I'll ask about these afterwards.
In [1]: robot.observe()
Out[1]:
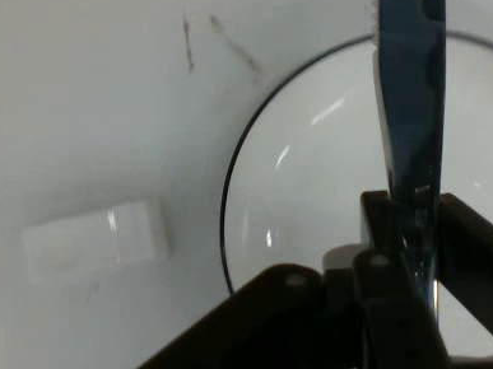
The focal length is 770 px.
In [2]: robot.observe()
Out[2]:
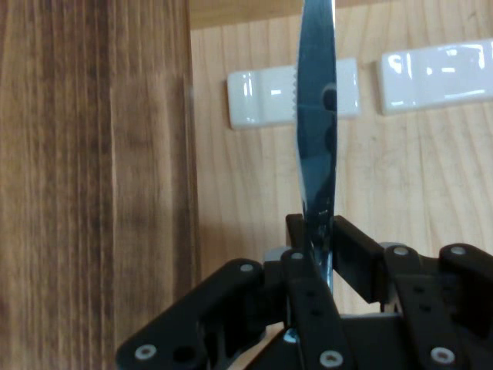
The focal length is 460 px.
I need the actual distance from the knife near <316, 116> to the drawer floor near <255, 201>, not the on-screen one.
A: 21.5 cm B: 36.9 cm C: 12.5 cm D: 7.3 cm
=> A: 21.5 cm
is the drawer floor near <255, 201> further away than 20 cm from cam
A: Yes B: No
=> A: Yes
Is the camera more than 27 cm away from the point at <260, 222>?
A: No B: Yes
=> B: Yes
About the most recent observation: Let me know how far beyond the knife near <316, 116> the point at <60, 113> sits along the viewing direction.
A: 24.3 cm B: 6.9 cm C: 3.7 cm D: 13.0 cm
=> D: 13.0 cm
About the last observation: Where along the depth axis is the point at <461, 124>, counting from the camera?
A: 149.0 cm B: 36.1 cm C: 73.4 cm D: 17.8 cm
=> B: 36.1 cm
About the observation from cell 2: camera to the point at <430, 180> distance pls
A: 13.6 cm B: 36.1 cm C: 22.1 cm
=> B: 36.1 cm
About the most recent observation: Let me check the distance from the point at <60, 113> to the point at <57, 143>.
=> 1.9 cm
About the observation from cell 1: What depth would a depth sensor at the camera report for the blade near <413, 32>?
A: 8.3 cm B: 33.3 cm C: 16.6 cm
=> C: 16.6 cm
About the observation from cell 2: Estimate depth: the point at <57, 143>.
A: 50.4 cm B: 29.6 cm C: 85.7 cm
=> B: 29.6 cm
